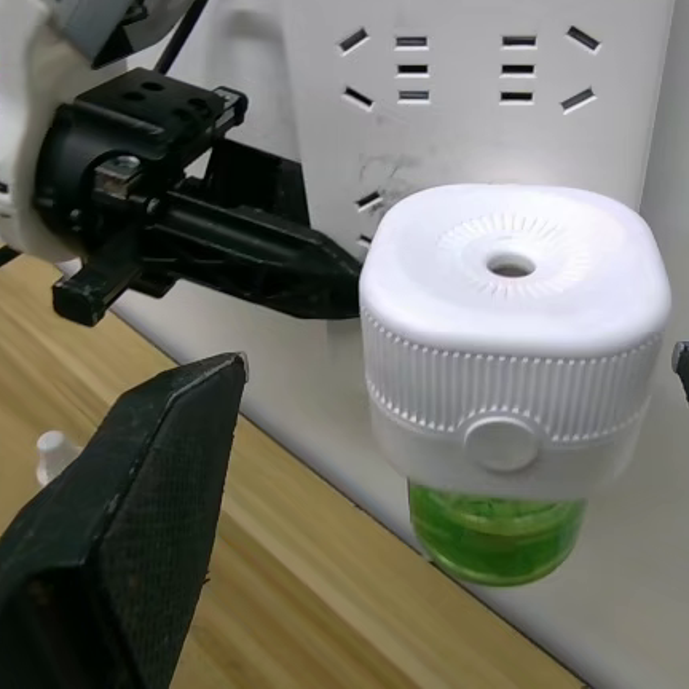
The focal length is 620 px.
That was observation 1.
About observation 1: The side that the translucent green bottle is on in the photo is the right.
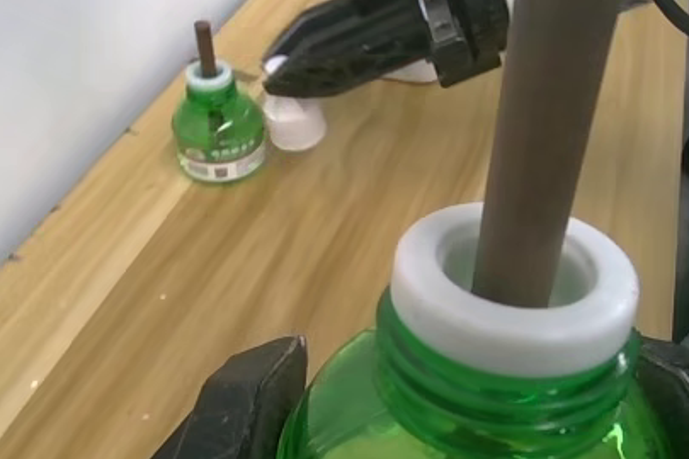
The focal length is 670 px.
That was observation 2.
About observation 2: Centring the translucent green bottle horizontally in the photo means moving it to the right.
